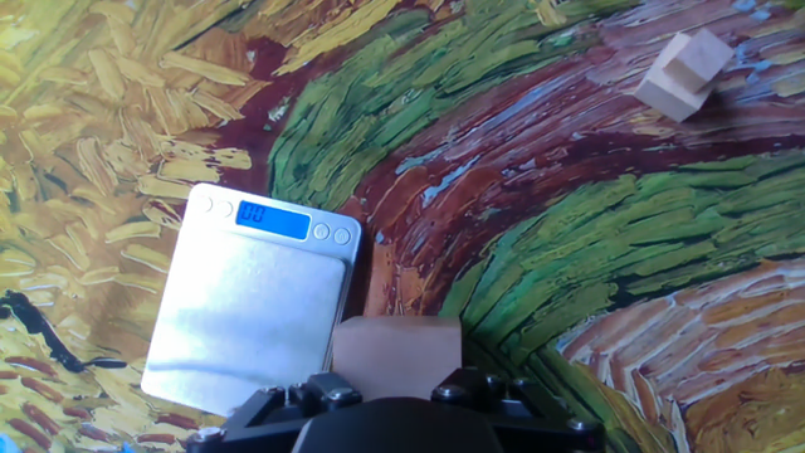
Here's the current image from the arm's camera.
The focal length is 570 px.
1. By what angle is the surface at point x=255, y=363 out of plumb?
Approximately 88°.
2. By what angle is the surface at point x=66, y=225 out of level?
Approximately 0°.
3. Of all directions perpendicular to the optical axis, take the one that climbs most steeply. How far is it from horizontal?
Approximately 9°.
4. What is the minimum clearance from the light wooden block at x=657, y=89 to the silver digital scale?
Approximately 164 mm.
